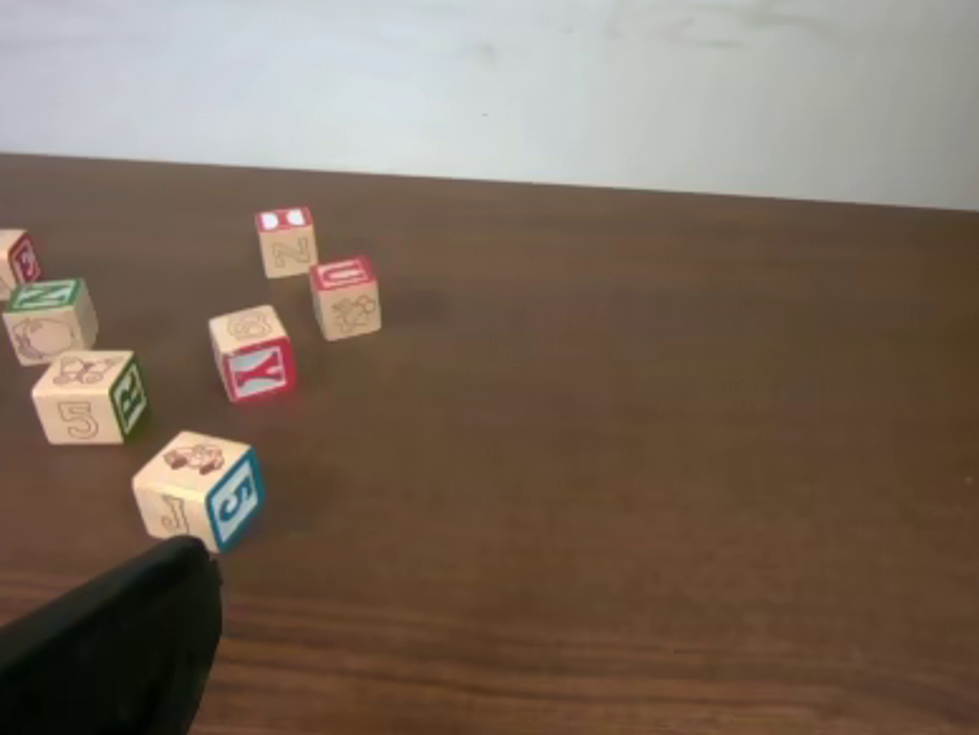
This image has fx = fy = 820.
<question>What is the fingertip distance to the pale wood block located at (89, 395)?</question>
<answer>The fingertips are 328 mm from the pale wood block located at (89, 395).</answer>
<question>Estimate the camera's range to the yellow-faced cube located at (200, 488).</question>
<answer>Depth: 293 mm.</answer>
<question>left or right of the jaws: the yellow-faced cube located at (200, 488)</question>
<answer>For the yellow-faced cube located at (200, 488), it's left.</answer>
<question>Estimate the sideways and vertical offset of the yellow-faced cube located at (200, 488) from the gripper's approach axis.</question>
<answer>The in-plane displacement from the gripper axis to the yellow-faced cube located at (200, 488) amounts to 147 mm to the left and 118 mm down.</answer>
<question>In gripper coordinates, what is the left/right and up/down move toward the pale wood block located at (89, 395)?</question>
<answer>The alignment correction needed for the pale wood block located at (89, 395) in the gripper frame is 218 mm to the left and 113 mm down.</answer>
